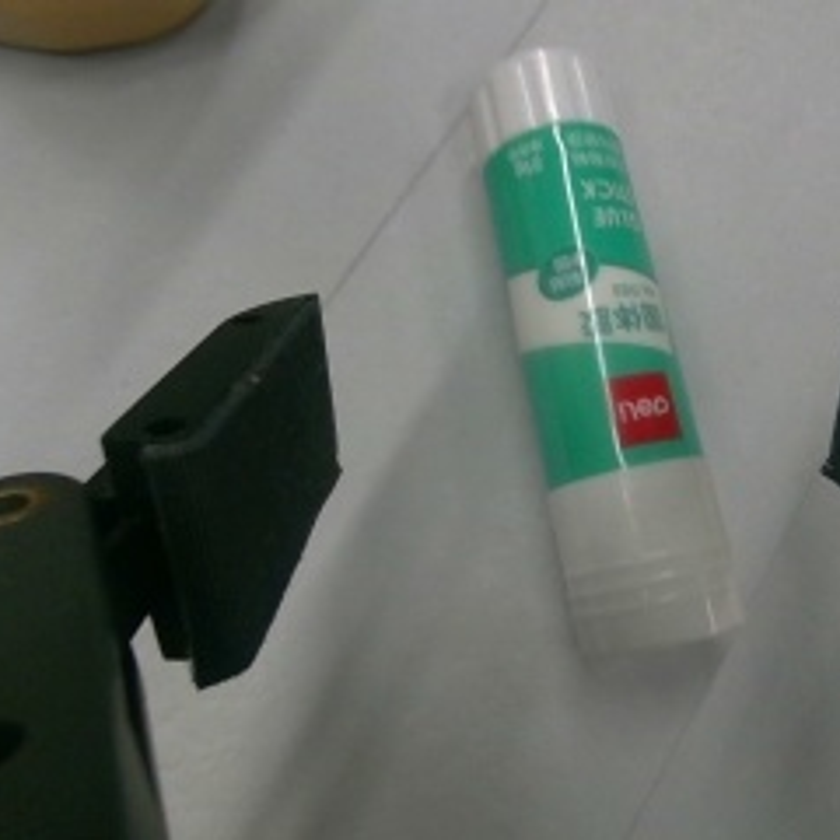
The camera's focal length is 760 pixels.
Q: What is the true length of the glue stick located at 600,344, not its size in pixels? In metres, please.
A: Approximately 0.095 m.
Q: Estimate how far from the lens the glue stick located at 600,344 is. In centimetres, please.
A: Approximately 11.3 cm.
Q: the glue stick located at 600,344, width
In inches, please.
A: Approximately 0.9 in.
